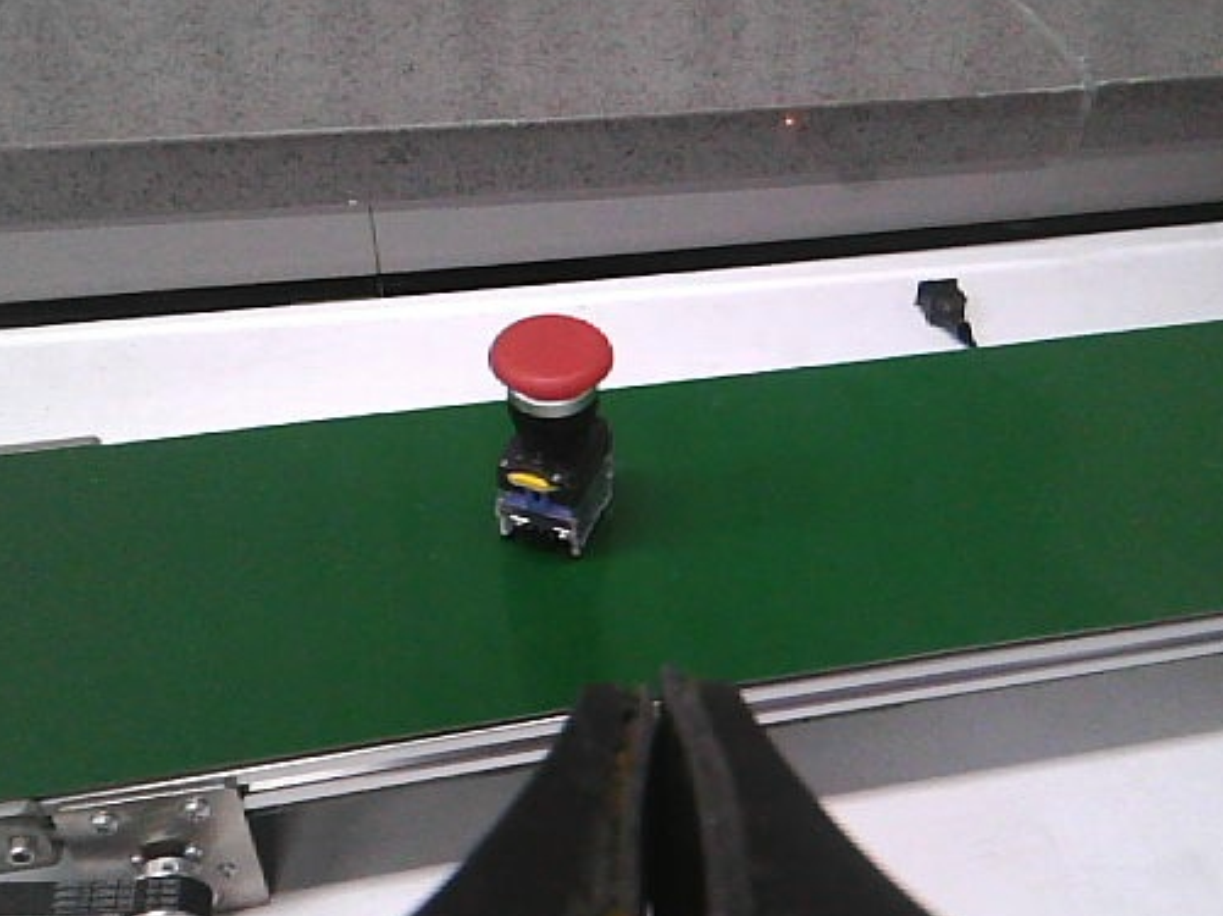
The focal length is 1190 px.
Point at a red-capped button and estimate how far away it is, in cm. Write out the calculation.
Pixel: (548, 357)
Edges: (489, 357), (611, 357)
Span in pixels = 611 - 489 = 122 px
Actual span ≈ 3.7 cm
Depth = focal length · actual span / span in pixels = 1190 · 3.7 / 122 = 36.1 cm
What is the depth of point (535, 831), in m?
0.09
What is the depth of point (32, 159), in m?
0.54
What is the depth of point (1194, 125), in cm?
65.2
